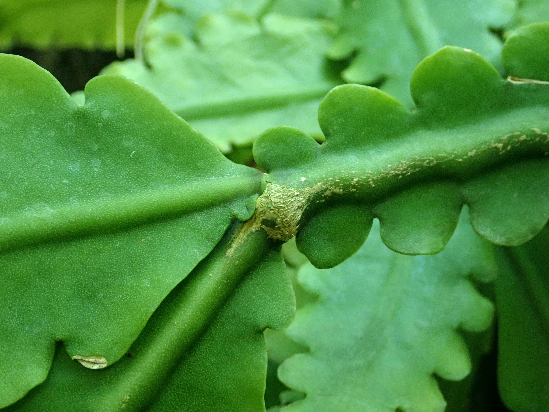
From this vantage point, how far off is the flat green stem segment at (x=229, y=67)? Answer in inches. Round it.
around 10 in
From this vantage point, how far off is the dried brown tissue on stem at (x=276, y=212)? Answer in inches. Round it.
around 7 in
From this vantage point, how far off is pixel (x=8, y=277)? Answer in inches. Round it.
around 7 in
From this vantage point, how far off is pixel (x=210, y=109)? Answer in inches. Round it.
around 10 in
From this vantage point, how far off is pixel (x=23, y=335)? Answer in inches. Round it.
around 7 in
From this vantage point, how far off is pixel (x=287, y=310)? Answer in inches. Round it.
around 7 in
